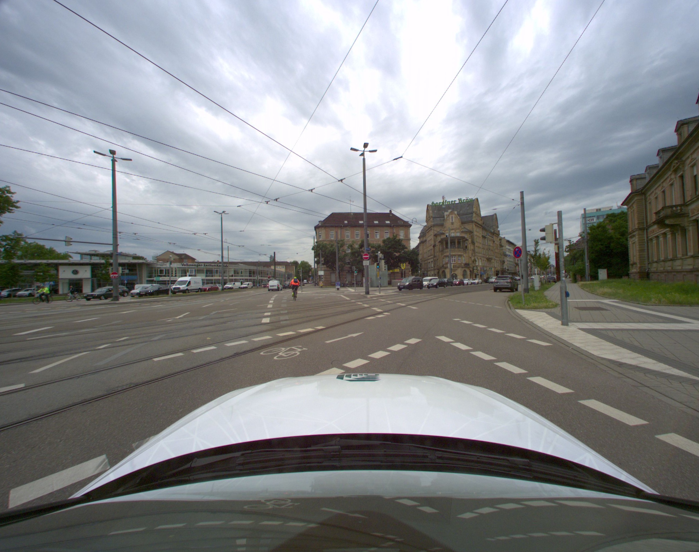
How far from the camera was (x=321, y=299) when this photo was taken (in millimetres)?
20217

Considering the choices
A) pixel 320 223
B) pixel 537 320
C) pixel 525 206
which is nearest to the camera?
pixel 537 320

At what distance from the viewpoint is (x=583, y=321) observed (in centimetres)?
819

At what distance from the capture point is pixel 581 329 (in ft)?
23.5

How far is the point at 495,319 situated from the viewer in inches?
363

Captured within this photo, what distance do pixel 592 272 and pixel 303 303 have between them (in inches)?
2063

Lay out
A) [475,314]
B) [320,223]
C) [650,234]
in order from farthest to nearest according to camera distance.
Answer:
[320,223]
[650,234]
[475,314]

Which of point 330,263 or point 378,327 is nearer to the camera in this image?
point 378,327

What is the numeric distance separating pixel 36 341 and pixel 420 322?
10784mm

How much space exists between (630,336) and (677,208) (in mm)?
27881

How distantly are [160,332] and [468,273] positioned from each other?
75.2 m

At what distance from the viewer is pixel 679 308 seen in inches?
370

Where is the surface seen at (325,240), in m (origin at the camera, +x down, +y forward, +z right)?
(-8.61, 66.82, -7.32)

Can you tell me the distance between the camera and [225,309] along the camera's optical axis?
13.8m

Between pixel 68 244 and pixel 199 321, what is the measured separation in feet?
84.4

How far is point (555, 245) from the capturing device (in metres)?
8.09

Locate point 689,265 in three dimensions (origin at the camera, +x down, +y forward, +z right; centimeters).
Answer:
(-72, 2070, 2649)

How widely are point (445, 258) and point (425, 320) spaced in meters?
65.5

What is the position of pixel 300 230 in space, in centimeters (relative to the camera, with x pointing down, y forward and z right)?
(-390, 2321, -484)

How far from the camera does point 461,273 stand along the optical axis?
6843 centimetres

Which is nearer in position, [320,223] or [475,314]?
[475,314]

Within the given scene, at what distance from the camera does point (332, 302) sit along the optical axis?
17.0 metres

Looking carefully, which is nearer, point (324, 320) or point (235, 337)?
point (235, 337)
